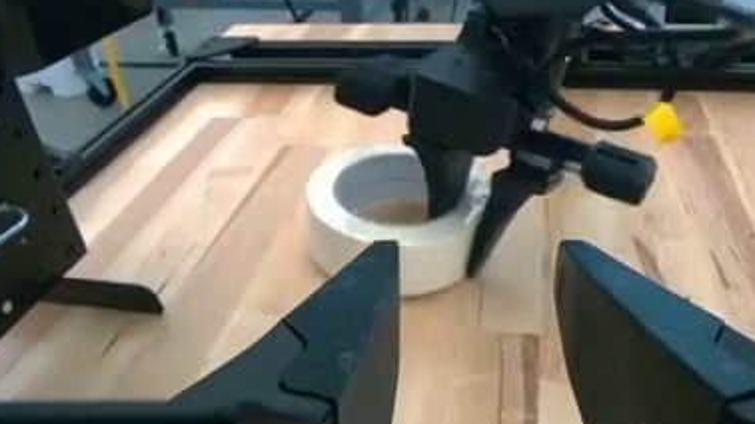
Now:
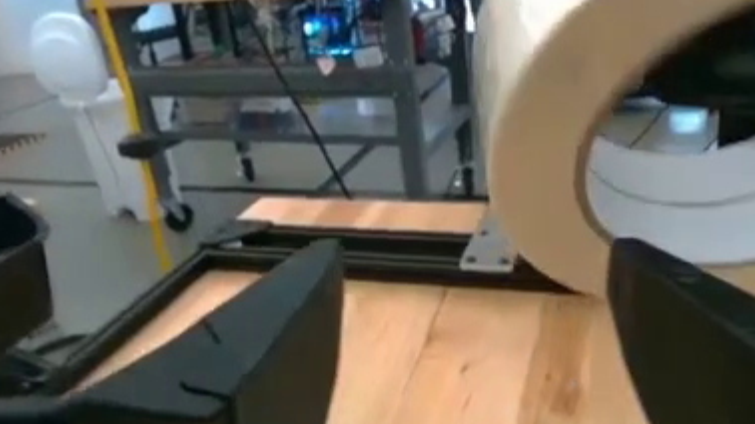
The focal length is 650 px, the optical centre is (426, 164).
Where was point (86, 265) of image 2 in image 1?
hidden
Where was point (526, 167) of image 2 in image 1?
out of view
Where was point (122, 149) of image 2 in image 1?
out of view
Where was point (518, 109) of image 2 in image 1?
out of view
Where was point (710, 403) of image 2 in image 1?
on the gripper
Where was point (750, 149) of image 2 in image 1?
out of view
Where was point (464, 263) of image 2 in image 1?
hidden
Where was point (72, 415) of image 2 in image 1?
on the gripper
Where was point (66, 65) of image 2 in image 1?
out of view
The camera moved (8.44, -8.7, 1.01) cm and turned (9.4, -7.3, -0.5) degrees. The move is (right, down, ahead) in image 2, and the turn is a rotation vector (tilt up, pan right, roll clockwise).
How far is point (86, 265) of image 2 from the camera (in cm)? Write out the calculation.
Match in image 1: hidden, so can't triangulate
Estimated depth ≈ 266.6 cm
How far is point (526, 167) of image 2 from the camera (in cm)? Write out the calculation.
Match in image 1: out of view, so can't triangulate
Estimated depth ≈ 12.0 cm
